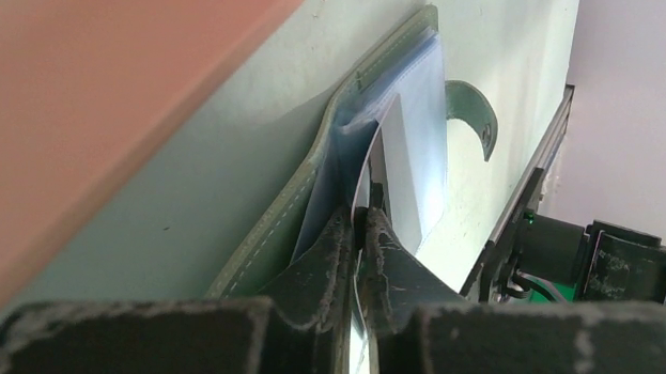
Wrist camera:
1. Left or right of the gripper: the grey-green folding card holder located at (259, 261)? Answer in JSON.
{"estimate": "left"}
2. Give me the range from the camera to the grey-green folding card holder. I need it in centimeters. Answer in JSON.
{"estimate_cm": 12.6}
